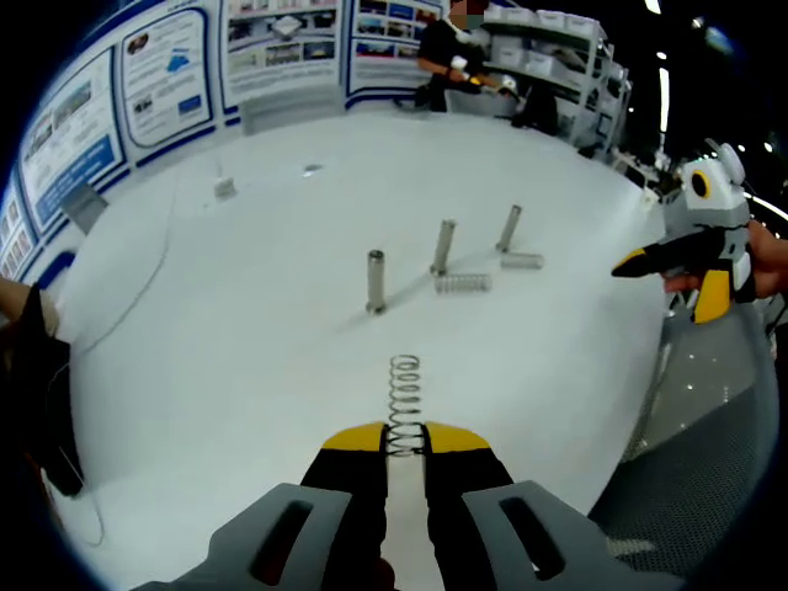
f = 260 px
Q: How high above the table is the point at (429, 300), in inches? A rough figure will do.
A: Its height is 0 inches.
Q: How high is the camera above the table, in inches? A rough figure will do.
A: It's 7 inches up.
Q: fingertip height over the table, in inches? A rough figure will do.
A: The drop is 2 inches.
